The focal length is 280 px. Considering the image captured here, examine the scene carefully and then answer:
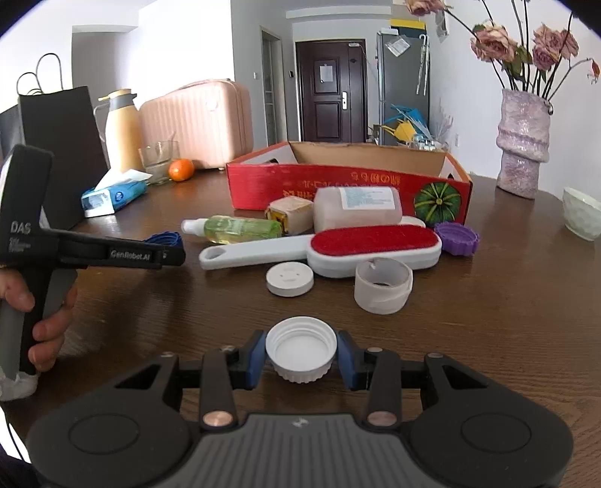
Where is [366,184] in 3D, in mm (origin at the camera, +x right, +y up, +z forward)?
(78, 104, 316)

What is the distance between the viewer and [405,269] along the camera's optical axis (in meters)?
0.211

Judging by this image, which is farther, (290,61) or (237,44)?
(290,61)

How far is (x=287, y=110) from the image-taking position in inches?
151.97

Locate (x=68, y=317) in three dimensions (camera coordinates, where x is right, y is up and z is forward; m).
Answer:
(-0.185, -0.036, 0.162)

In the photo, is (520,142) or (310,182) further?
(520,142)

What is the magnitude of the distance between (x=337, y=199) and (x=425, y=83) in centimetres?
301.4

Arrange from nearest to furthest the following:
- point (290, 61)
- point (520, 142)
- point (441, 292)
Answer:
point (441, 292) → point (520, 142) → point (290, 61)

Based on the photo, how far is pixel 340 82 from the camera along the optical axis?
3827mm

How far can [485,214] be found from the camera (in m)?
0.366

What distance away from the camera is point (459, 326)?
18.5 cm

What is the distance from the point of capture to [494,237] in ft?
0.990

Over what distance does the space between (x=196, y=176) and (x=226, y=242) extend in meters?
0.434

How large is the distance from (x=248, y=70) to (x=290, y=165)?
3.120 m

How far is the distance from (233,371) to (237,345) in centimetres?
9.6

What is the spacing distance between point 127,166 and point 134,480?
2.938 feet

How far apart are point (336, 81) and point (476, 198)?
4.550 metres

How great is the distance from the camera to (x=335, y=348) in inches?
5.14

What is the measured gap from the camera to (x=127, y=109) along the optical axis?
62.5 cm

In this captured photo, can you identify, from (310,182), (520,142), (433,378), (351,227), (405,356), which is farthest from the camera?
(520,142)

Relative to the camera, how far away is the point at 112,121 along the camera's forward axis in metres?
0.612

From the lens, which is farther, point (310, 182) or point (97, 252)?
point (310, 182)

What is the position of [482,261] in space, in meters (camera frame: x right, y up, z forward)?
(0.196, 0.011, 0.258)
